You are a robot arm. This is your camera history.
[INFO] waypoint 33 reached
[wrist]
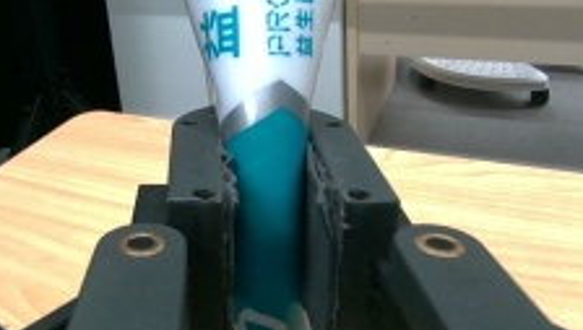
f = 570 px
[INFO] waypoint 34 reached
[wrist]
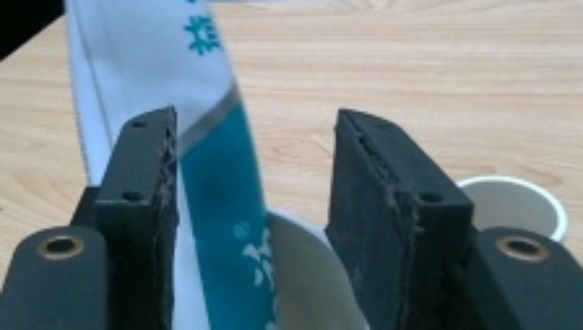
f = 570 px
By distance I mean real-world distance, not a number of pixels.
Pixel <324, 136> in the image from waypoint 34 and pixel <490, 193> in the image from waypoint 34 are 19 cm apart.
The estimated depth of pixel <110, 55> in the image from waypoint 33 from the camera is 156 cm.
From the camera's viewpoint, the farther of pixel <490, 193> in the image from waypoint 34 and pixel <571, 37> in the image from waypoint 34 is pixel <571, 37> in the image from waypoint 34.
